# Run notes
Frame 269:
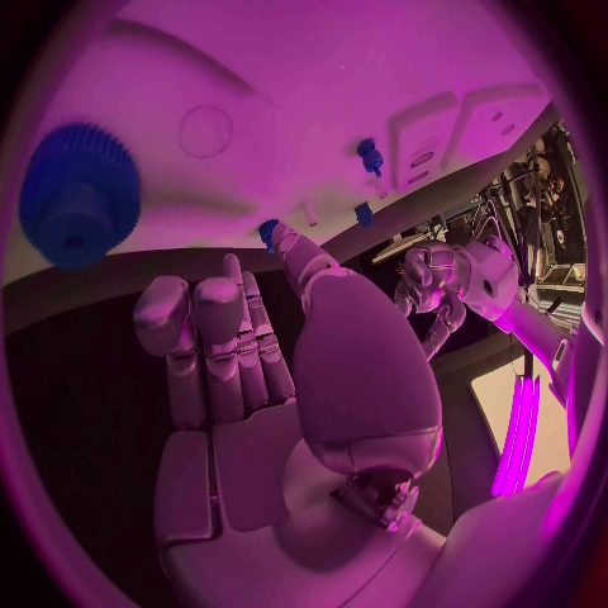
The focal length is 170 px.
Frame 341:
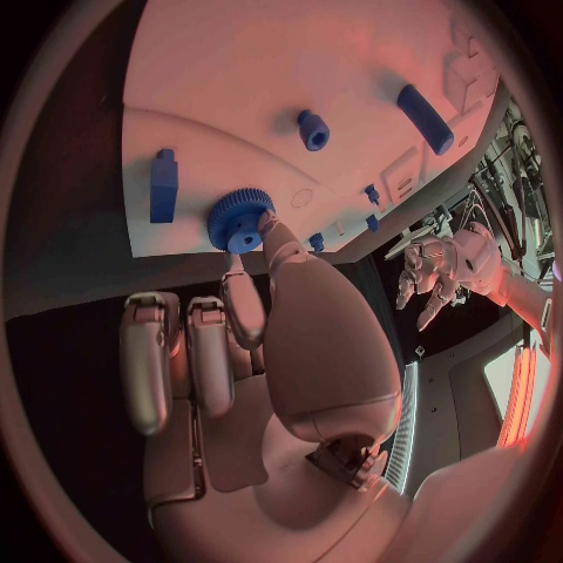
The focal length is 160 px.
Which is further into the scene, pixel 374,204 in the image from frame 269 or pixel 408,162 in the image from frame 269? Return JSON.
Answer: {"value": "pixel 374,204 in the image from frame 269"}
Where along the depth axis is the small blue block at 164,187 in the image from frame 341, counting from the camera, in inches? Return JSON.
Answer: {"value_in": 2.1}
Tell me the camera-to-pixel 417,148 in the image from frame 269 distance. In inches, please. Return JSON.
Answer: {"value_in": 3.7}
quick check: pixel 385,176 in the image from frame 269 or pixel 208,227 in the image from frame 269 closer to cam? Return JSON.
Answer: {"value": "pixel 208,227 in the image from frame 269"}
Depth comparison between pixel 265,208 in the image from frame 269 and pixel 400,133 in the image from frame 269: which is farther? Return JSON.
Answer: {"value": "pixel 265,208 in the image from frame 269"}
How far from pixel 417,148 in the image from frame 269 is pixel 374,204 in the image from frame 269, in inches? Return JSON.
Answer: {"value_in": 4.6}
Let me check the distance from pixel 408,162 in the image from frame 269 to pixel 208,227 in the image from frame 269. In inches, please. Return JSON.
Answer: {"value_in": 6.9}
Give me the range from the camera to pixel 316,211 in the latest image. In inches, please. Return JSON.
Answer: {"value_in": 7.1}
